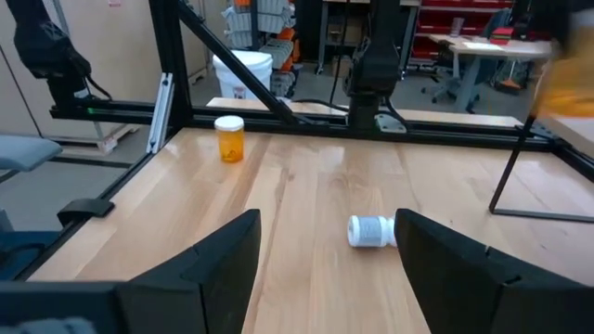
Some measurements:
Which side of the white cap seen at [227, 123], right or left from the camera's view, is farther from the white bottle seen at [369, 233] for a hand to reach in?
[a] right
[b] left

b

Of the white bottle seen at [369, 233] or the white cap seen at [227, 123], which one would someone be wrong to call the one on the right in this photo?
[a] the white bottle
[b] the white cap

b

